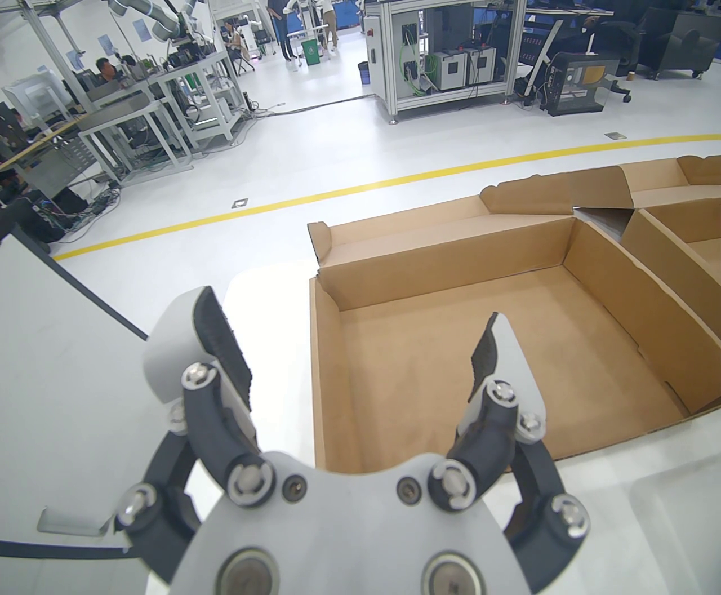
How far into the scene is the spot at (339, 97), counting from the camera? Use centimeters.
It's about 362.1 centimeters away.
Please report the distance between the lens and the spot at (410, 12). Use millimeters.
Its depth is about 2134 millimeters.
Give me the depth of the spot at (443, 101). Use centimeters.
Its depth is about 261.5 centimeters.
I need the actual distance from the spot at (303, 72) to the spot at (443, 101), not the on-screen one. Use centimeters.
I get 345.5 centimeters.
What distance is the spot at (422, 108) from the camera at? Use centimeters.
The camera is 287.0 centimeters from the spot at (422, 108).
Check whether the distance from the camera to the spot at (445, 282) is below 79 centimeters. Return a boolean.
true
